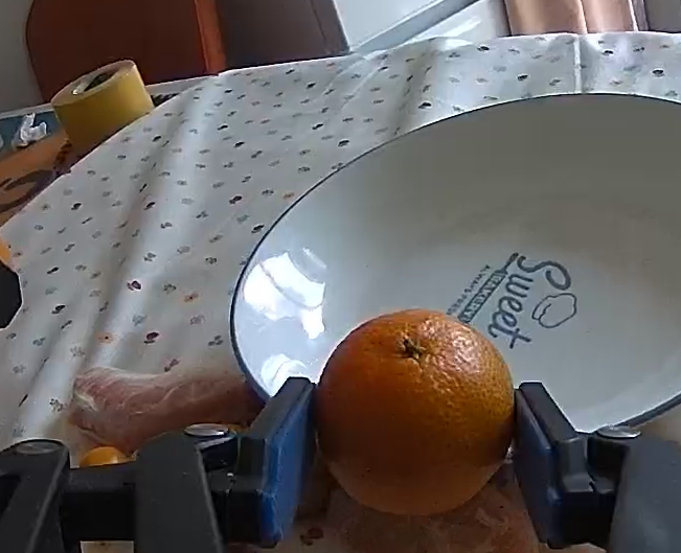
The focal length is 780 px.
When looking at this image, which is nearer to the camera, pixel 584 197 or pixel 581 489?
pixel 581 489

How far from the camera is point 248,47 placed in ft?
4.126

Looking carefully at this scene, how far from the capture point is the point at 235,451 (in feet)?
0.350

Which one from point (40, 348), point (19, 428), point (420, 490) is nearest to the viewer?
point (420, 490)

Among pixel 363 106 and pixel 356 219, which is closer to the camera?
pixel 356 219

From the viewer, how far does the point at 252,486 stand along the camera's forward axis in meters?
0.099

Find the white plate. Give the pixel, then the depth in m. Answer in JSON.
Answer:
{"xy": [658, 189], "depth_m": 0.293}

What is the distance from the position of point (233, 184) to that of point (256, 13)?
0.805 meters

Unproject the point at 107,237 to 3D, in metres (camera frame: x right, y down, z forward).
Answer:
(-0.145, -0.022, 0.469)

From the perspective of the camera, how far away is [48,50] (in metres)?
1.315

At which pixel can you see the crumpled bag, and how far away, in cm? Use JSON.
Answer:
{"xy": [449, 550], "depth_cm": 20.2}

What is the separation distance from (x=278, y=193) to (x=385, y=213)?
11.3 cm

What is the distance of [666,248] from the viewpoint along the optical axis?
27.6cm

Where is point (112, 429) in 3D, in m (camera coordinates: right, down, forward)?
(-0.089, 0.060, 0.293)

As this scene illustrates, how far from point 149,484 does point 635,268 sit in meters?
0.236

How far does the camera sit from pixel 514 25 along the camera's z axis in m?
1.235

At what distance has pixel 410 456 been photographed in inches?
4.85

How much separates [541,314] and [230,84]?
17.07 inches

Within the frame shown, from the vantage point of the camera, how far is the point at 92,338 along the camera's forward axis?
0.378 m
